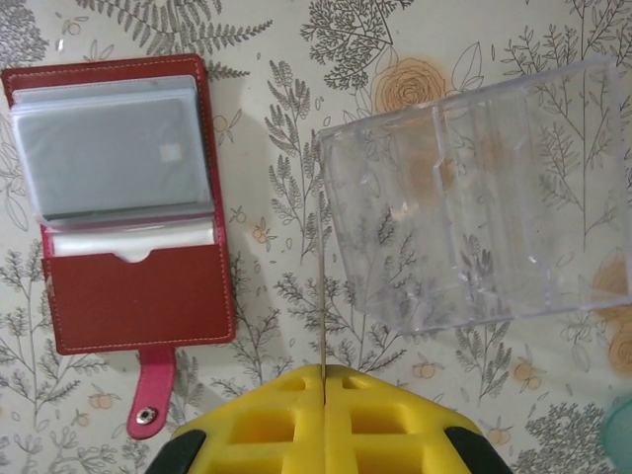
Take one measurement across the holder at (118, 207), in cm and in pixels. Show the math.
True span ≈ 19.7 cm
Edge pixels: (103, 62), (147, 436)
Apparent span = √((147 - 103)² + (436 - 62)²) = 377 px
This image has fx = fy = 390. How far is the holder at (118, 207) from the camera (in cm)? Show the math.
Distance from the camera = focal length × true span / apparent span = 390 × 19.7 / 377 = 20.4 cm
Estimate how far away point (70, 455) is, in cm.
24.7
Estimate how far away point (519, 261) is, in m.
0.224
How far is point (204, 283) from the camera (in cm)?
21.7
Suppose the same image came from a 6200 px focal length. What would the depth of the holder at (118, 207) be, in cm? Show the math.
Distance from the camera = focal length × true span / apparent span = 6200 × 19.7 / 377 = 324.0 cm
